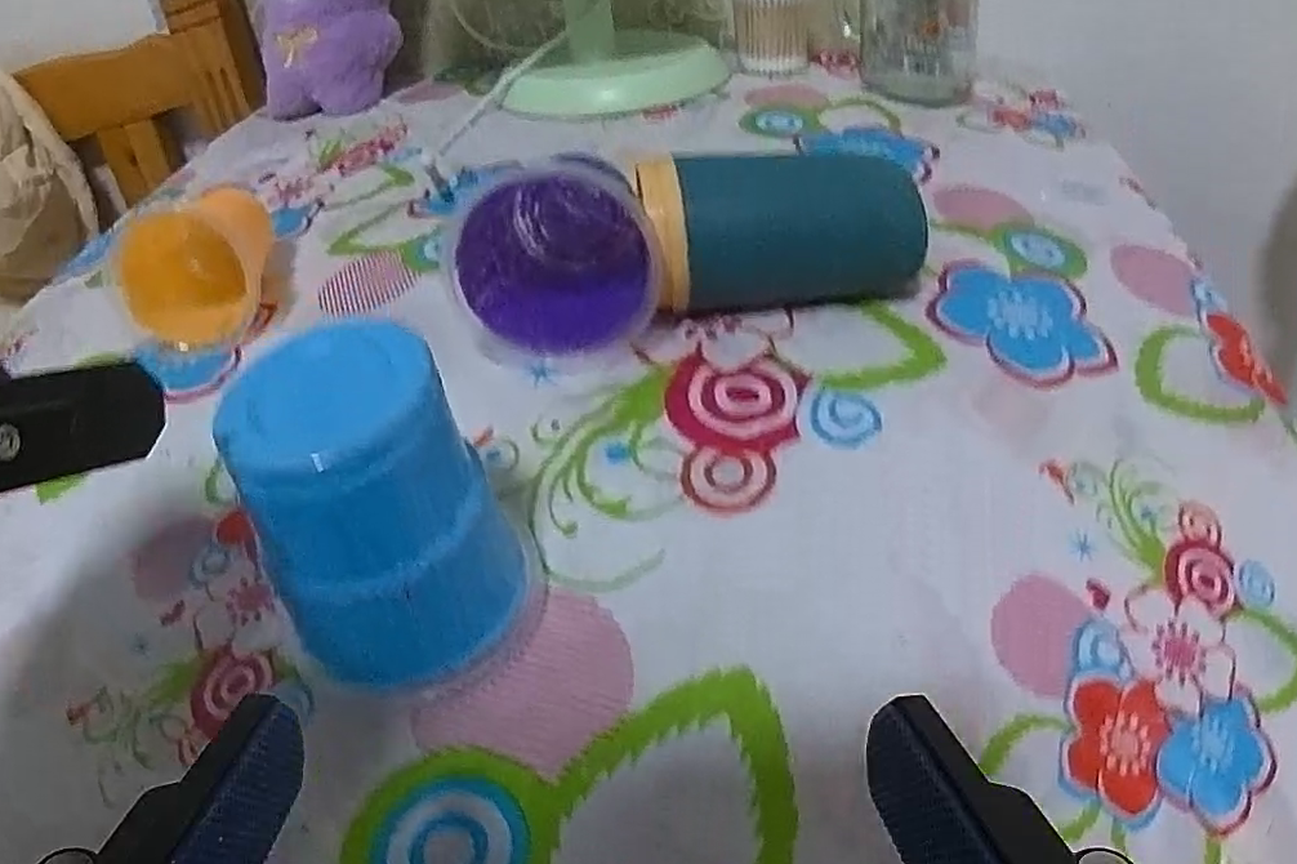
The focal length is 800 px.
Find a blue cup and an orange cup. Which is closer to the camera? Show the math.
Blue cup: at (392, 553), depth ≈ 17.1 cm
Orange cup: at (191, 262), depth ≈ 35.9 cm
Comparison: 17.1 < 35.9
Answer: blue cup
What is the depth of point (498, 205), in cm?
27.4
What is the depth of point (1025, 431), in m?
0.24
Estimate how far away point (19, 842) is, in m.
0.17
